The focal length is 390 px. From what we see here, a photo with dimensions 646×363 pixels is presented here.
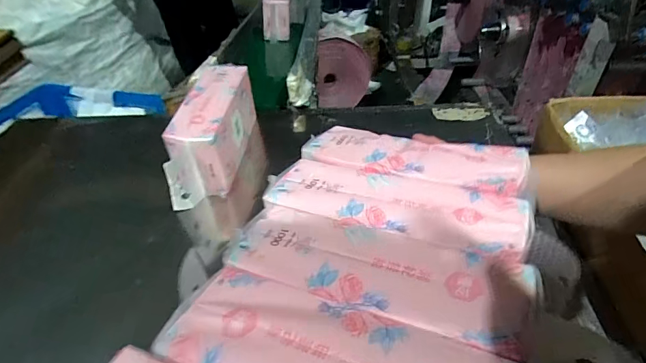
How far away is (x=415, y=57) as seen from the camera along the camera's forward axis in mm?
2177

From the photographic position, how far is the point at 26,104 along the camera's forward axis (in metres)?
1.673

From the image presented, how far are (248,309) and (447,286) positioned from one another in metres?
0.152

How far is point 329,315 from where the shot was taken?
0.957 feet

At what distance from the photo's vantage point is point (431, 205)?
0.374m

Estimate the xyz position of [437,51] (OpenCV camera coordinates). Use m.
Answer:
(0.662, -0.749, 2.243)

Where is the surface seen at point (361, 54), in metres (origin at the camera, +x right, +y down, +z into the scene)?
(0.216, -0.711, 2.200)

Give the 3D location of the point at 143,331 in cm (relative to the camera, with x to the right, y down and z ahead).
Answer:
(-23.2, 19.4, 52.0)

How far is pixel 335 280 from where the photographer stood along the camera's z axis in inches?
12.39

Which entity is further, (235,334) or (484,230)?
(484,230)

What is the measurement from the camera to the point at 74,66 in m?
1.965

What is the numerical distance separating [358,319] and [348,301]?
0.019 meters

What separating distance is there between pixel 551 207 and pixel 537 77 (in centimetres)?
116.0

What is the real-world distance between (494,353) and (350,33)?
84.39 inches

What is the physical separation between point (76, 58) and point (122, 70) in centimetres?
20.1

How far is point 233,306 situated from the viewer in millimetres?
310

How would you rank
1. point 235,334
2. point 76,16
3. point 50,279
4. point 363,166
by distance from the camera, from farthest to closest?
point 76,16, point 50,279, point 363,166, point 235,334

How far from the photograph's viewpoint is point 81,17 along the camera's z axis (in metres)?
2.097

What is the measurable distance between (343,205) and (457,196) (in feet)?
0.365

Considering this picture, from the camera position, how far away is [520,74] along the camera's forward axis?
4.828ft

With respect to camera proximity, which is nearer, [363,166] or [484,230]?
[484,230]

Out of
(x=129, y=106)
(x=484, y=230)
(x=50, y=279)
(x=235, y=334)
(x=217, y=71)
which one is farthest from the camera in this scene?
(x=129, y=106)

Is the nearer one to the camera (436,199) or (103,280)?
(436,199)
